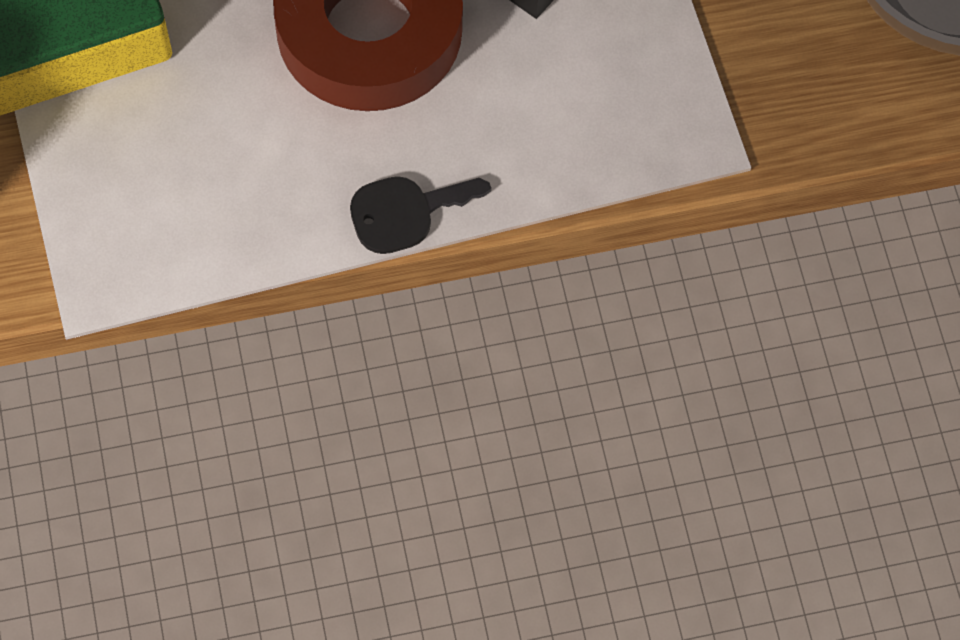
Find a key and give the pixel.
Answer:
(404, 210)

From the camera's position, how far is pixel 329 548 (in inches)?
60.65

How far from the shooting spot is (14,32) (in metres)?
0.786

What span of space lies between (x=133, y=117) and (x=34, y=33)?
0.048 meters

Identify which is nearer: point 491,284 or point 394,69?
point 394,69

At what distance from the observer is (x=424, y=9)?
80.7 cm

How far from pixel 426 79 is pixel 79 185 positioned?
0.426 ft

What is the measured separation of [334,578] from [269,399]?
0.139 m

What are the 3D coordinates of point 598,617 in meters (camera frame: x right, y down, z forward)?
(0.081, 0.203, 1.525)

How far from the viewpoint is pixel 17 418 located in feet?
5.159

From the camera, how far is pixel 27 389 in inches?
62.23

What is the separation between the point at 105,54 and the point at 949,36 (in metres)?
0.300

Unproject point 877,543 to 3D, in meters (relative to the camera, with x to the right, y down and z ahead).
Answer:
(0.275, 0.155, 1.548)

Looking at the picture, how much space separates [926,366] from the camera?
1598 millimetres

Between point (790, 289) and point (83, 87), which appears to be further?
point (790, 289)

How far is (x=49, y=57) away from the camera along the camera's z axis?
785 mm

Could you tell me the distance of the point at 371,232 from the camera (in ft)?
2.594
